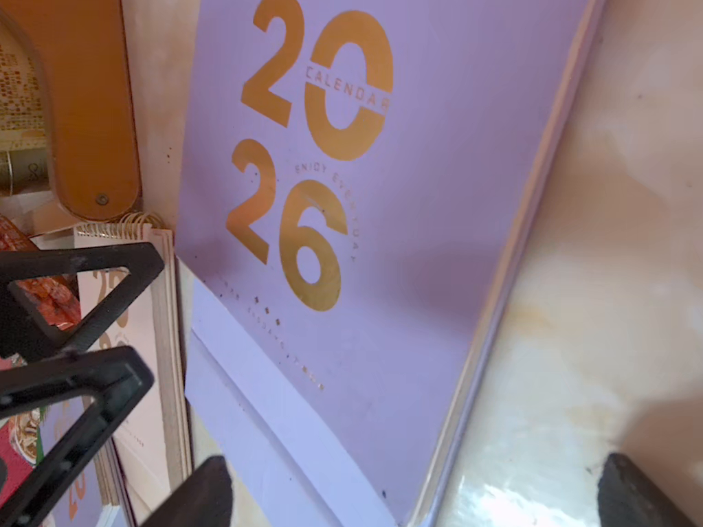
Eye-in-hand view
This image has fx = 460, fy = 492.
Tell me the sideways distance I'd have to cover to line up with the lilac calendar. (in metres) 0.007 to the left
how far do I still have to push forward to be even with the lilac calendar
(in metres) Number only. 0.058
